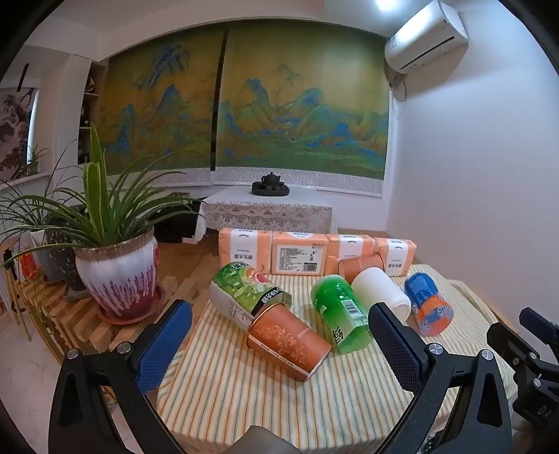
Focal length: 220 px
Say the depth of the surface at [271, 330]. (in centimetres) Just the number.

22.6

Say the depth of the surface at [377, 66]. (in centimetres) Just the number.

133.2

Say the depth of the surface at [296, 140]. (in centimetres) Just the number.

162.6

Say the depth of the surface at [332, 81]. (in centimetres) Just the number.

142.7

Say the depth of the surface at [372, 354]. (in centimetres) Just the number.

25.5

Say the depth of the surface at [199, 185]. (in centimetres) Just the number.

174.5

